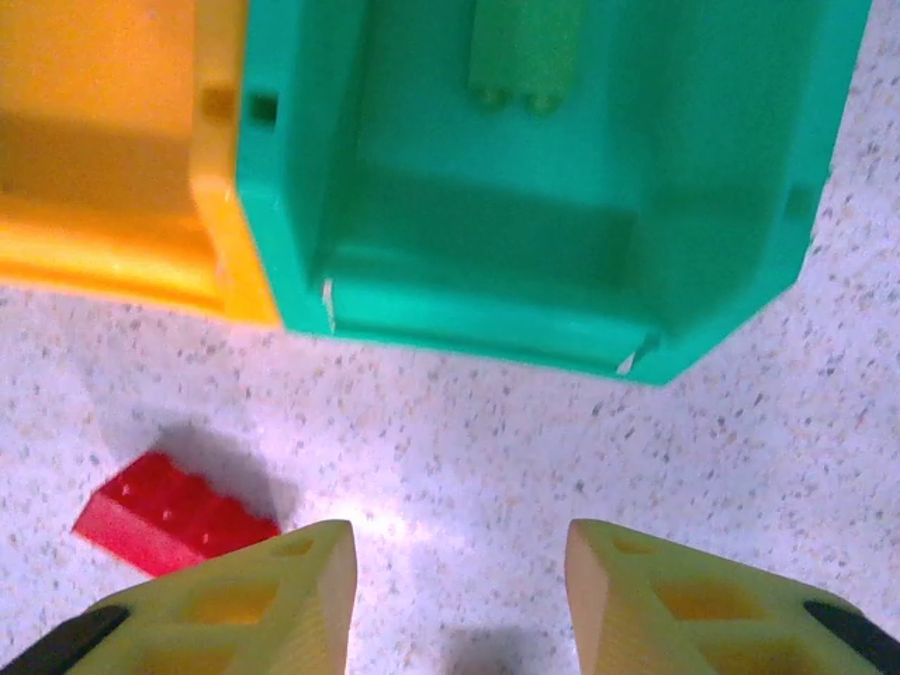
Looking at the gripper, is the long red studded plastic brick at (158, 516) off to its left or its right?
Left
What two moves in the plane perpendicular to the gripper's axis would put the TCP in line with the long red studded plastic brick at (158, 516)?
Left 0.103 metres and down 0.064 metres
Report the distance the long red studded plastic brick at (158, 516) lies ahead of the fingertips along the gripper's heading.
Approximately 0.073 metres
